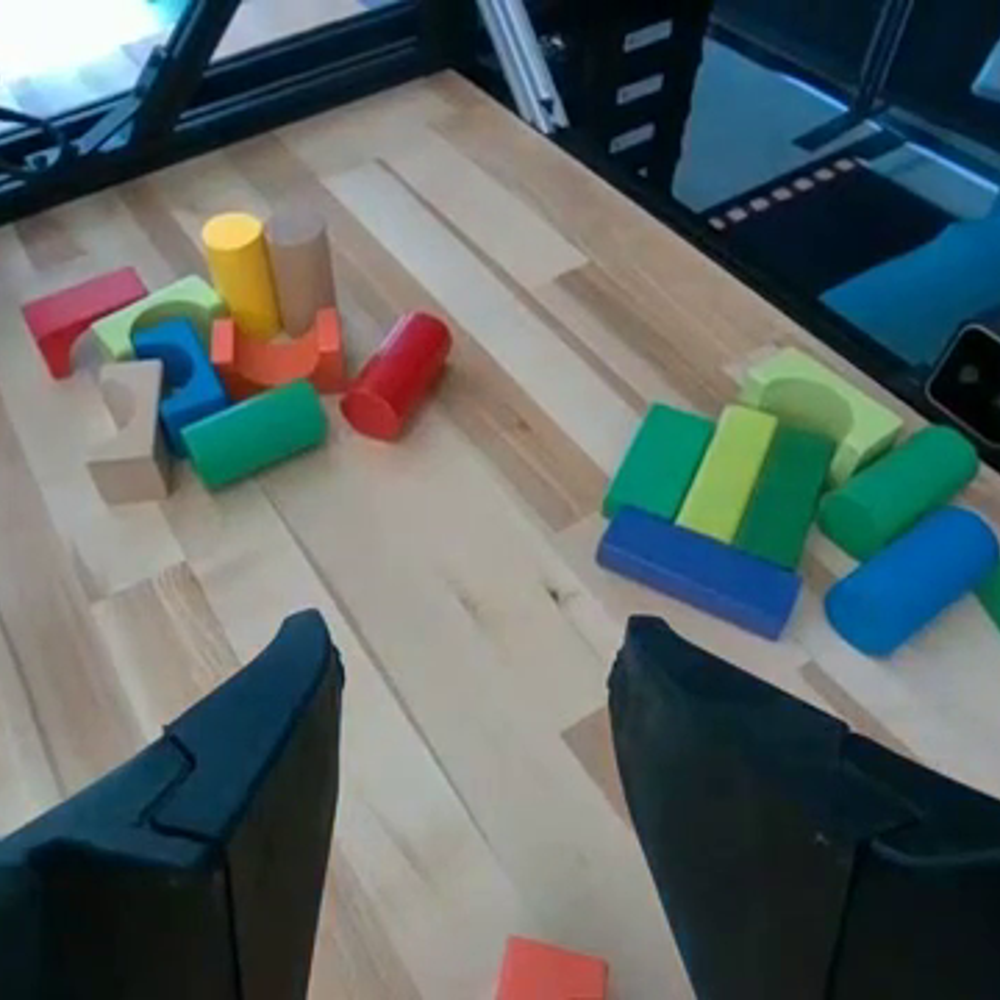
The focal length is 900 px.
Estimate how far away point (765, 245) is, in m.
1.773
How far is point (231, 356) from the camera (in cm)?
41.9
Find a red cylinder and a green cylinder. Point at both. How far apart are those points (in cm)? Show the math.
Red cylinder: at (395, 379), depth ≈ 40.8 cm
Green cylinder: at (259, 431), depth ≈ 39.6 cm
Difference in the image plane ≈ 6.5 cm
Depth difference = 40.8 − 39.6 = 1.2 cm
Straight-line distance = √(difference in the image plane² + depth difference²) = √(6.5² + 1.2²) = 6.6 cm
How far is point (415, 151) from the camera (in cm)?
56.7
